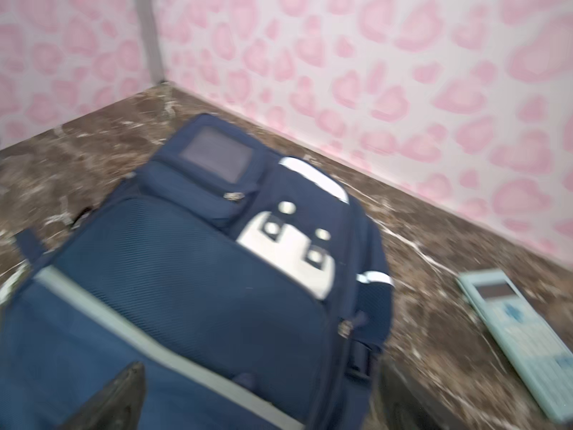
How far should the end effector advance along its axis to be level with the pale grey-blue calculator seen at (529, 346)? 5.7 inches more.
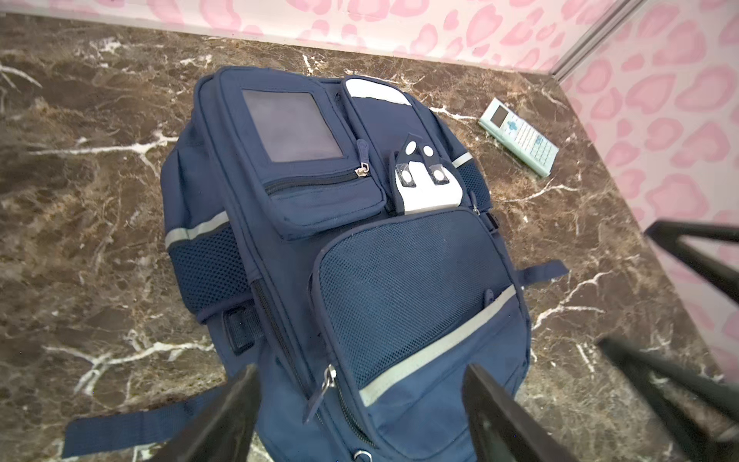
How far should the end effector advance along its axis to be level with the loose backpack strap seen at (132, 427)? 2.5 inches more.
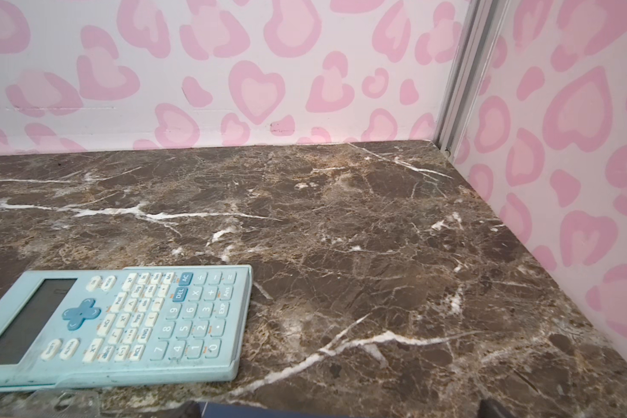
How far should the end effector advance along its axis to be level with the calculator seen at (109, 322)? 3.2 inches more.
